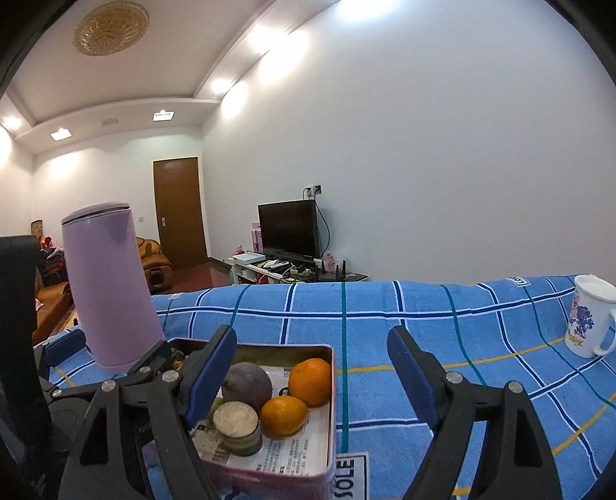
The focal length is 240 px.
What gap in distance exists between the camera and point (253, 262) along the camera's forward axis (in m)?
2.148

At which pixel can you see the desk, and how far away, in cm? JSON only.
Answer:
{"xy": [385, 307], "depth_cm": 30.8}

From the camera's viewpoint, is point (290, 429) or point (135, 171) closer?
point (290, 429)

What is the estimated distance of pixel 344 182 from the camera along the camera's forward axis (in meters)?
1.590

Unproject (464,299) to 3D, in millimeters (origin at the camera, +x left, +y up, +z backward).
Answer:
(-222, -49, -291)

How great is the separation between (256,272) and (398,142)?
1595 millimetres

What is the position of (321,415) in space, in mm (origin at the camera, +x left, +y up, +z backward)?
(-10, -141, -190)

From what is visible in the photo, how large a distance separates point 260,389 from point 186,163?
4622 mm

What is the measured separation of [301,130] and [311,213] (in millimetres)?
781

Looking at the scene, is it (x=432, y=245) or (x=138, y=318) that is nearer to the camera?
(x=138, y=318)

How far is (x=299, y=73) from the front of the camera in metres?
1.612

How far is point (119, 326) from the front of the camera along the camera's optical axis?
231mm

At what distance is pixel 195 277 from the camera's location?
11.177ft

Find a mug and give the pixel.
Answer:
[589,323]

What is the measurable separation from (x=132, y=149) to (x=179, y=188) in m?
1.264

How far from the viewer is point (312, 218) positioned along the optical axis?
5.633 ft

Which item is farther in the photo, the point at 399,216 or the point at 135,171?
the point at 135,171

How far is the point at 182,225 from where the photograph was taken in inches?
149.94

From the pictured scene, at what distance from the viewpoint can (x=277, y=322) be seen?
0.315m
